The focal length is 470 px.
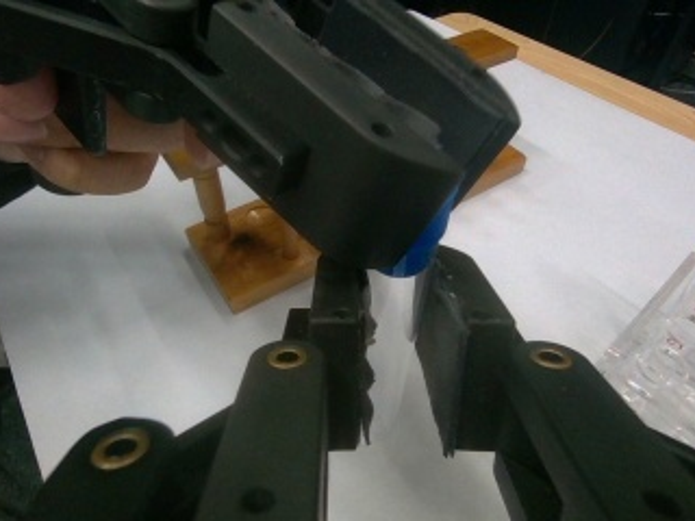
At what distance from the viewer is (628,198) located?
1.119 ft

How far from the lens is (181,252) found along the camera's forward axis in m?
0.300

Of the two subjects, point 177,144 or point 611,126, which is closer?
point 177,144

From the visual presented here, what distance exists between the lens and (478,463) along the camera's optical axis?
0.214m

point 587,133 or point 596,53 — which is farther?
point 596,53

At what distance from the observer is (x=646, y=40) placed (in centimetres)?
144.0

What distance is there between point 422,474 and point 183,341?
0.459 ft

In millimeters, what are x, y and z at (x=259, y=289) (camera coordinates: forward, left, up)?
(265, 49, -16)

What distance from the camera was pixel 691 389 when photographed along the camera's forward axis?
0.541 ft

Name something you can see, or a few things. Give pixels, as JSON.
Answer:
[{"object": "cap", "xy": [424, 246]}]

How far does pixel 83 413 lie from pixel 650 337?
25.1 centimetres

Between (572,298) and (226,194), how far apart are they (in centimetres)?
23.8

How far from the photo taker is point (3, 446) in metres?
0.280

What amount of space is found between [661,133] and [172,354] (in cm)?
42.0

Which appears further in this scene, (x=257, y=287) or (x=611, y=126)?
(x=611, y=126)

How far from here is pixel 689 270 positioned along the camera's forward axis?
0.200 m

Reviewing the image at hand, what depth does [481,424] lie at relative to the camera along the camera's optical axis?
79 mm

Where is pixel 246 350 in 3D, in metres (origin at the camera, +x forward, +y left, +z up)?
(0.252, 0.054, -0.048)
